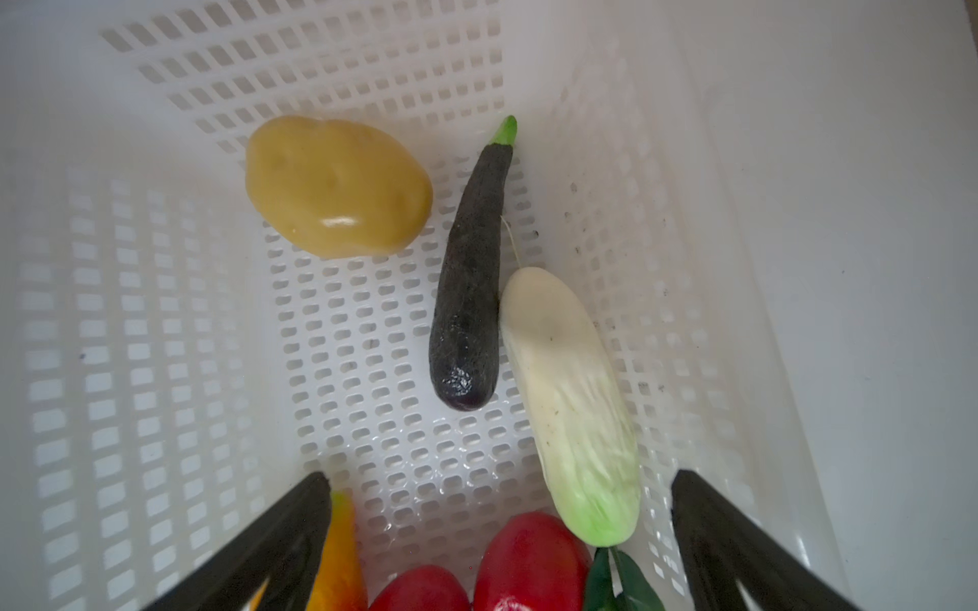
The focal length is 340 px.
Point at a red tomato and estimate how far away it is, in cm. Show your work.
Location: (535, 565)
Edge pixels: (482, 561), (591, 561)
Size in pixels = 591 − 482 = 109 px
Real size ≈ 5.3 cm
Distance = focal length × real size ÷ size in pixels = 340 × 5.3 ÷ 109 = 16.5 cm
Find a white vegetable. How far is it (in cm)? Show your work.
Location: (558, 357)
Edge pixels: (528, 418), (619, 391)
Size in pixels = √((619 − 528)² + (418 − 391)²) = 95 px
Real size ≈ 4.7 cm
Distance = focal length × real size ÷ size in pixels = 340 × 4.7 ÷ 95 = 16.8 cm
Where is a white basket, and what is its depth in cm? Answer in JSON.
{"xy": [215, 363], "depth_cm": 17.4}
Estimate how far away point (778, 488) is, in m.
0.115
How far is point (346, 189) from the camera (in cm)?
16.7
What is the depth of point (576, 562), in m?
0.161
